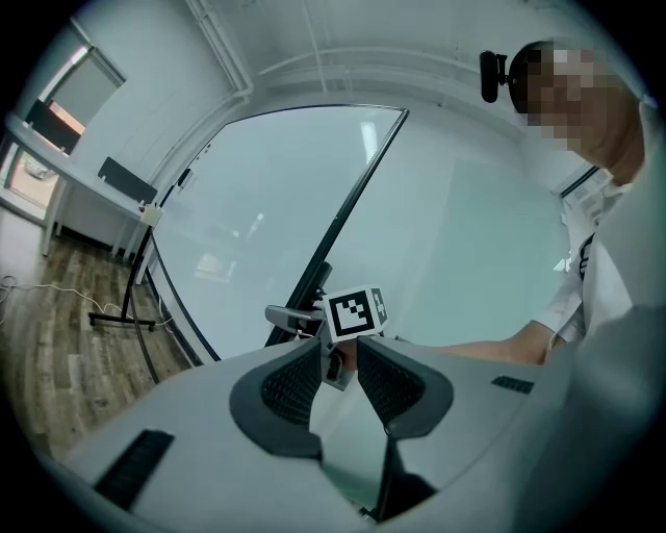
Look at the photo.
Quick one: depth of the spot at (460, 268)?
0.667 meters
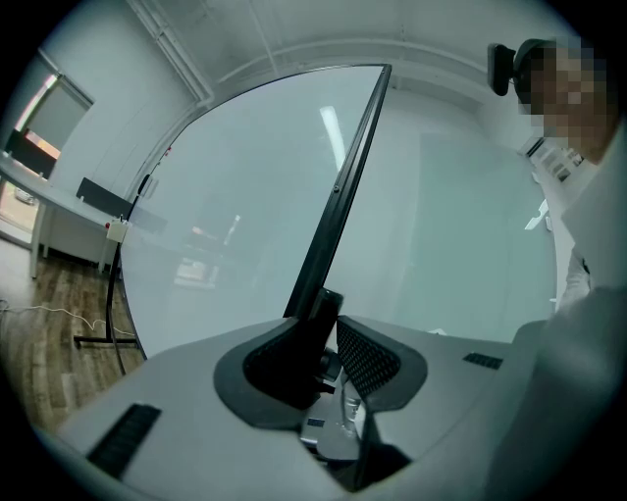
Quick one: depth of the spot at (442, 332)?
0.475 meters
